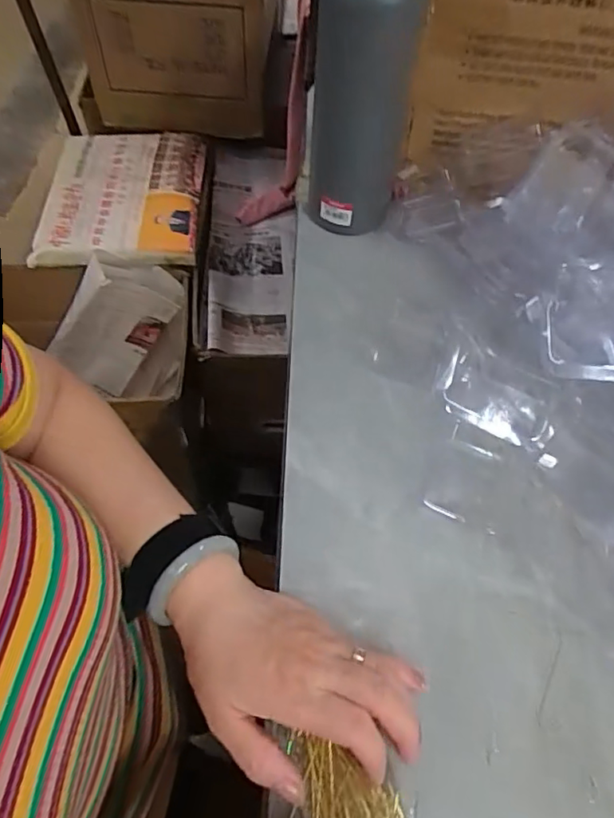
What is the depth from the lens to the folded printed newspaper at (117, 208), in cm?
101.9
